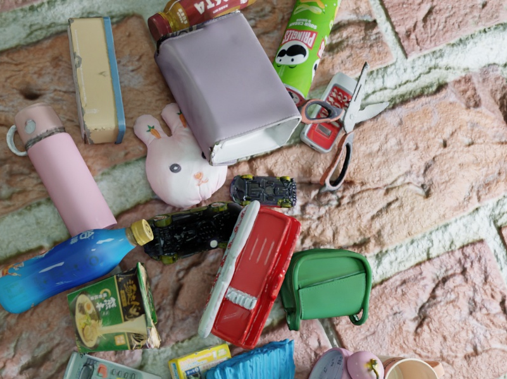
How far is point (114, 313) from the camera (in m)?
0.729
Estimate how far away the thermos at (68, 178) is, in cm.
81.3
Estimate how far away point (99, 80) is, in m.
0.795
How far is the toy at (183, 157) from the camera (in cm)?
85.5
